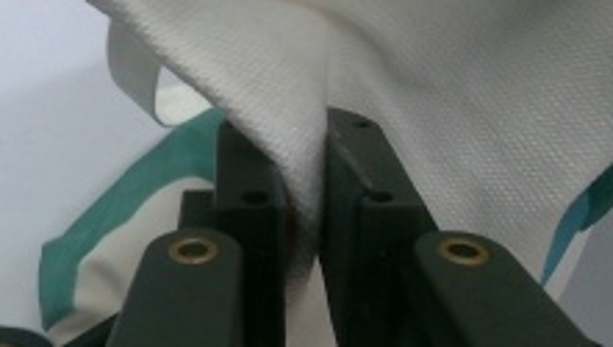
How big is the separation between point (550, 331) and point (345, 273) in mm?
31

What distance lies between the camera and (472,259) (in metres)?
0.078

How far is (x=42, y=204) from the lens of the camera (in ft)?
0.821

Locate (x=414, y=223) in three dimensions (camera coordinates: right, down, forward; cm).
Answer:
(1.5, 0.7, 8.5)

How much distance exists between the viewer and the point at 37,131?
0.278 metres

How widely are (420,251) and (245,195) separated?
0.026 metres

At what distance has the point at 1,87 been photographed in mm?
295

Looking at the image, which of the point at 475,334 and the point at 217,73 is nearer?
the point at 475,334

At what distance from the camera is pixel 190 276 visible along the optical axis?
71 mm

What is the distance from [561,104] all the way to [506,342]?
0.069 m

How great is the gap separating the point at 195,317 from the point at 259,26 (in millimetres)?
54

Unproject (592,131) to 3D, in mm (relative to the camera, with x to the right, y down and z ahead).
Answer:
(54, -8, 119)

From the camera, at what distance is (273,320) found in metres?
0.088

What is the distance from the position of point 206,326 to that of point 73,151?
23.4 cm

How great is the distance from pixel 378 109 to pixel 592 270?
0.191 metres

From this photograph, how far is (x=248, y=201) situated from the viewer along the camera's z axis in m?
0.088

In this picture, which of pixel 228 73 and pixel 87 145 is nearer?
pixel 228 73

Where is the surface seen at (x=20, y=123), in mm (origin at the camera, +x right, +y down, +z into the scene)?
(-139, -24, 280)

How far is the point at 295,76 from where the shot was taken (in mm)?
103

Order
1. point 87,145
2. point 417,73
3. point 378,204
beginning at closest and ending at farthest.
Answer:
point 378,204
point 417,73
point 87,145

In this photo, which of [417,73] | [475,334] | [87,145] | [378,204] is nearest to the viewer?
[475,334]

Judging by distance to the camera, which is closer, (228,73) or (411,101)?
(228,73)

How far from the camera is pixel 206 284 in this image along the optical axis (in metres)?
0.070
